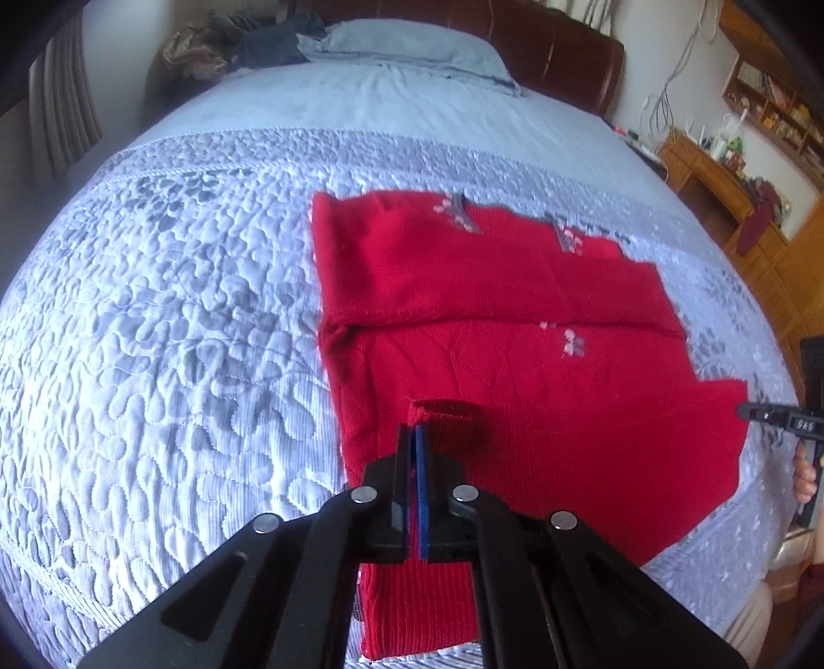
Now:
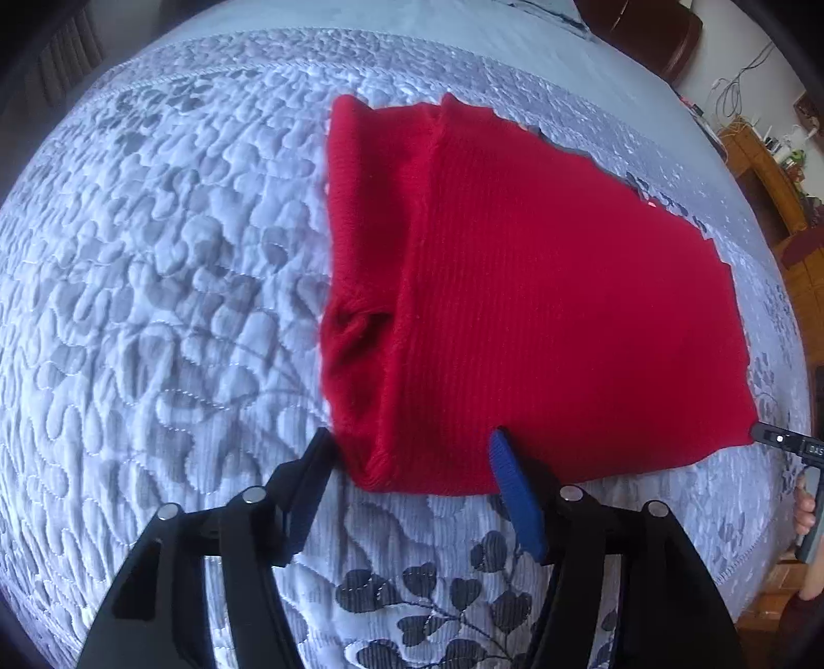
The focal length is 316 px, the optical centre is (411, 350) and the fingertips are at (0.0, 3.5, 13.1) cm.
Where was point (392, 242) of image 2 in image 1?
[357, 285]
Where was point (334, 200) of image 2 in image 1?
[320, 265]
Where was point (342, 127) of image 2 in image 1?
[320, 217]
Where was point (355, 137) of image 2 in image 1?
[329, 222]
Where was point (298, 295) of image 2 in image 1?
[303, 321]
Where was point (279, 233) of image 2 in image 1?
[287, 286]
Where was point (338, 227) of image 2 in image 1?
[324, 280]
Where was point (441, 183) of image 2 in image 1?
[384, 248]
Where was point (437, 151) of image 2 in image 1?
[381, 227]
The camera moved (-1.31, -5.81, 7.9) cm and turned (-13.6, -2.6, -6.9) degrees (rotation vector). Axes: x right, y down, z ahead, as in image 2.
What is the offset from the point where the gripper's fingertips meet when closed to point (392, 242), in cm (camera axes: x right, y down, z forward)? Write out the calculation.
In image 1: (357, 285)
Lens distortion: small
Without the rotation = (357, 285) rotated by (13.6, 2.6, 6.9) degrees = (381, 196)
Parallax in y = 196 - 242 = -46 px
Pixels from centre = 196 - 350 = -154 px
Depth = (focal length · move down - pixels from centre · move ahead) / parallax = (316 · (-5.81) - (-154) · 7.9) / (-46) = (-1835.96 - (-1216.6)) / (-46) = -619.36 / (-46) = 13.5 cm
Right of the camera ≈ -0.9 cm
Down from the camera ≈ -4.8 cm
From the fingertips = (right, down, depth) - fingertips = (-0.9, -4.8, 13.5) - (0.0, 3.5, 13.1) = (-0.9, -8.3, 0.4) cm
Would the fingertips close on that exact spot? no
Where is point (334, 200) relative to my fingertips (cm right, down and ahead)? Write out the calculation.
In image 1: (320, 265)
Lens distortion: too large to triangulate
Depth ≈ 14.0 cm
Right of the camera ≈ -3.8 cm
Down from the camera ≈ -7.4 cm
From the fingertips = (right, down, depth) - fingertips = (-3.8, -7.4, 14.0) - (0.0, 3.5, 13.1) = (-3.8, -10.9, 0.9) cm
Would the fingertips close on that exact spot? no
